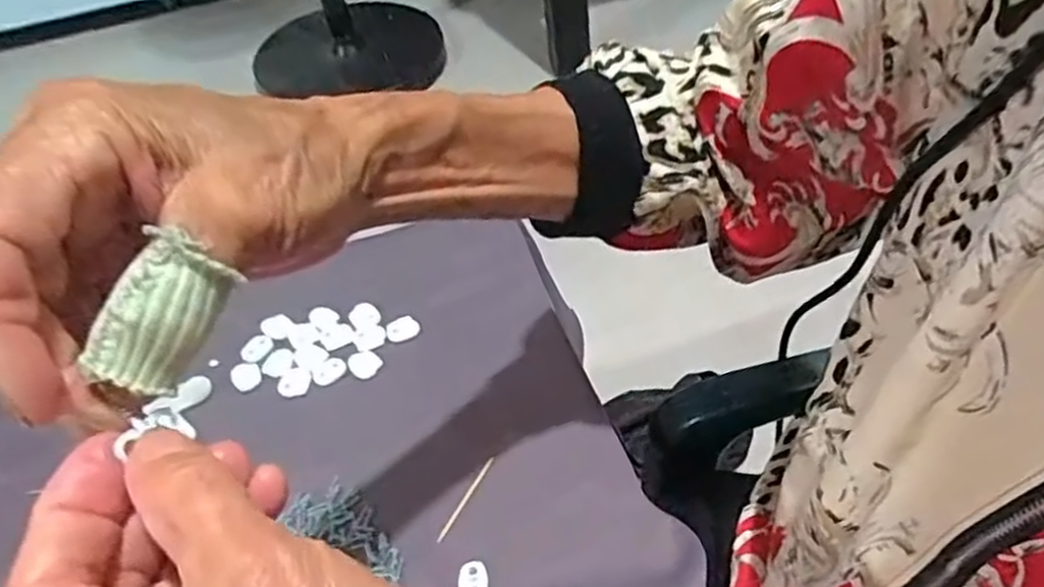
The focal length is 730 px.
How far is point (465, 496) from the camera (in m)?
0.433
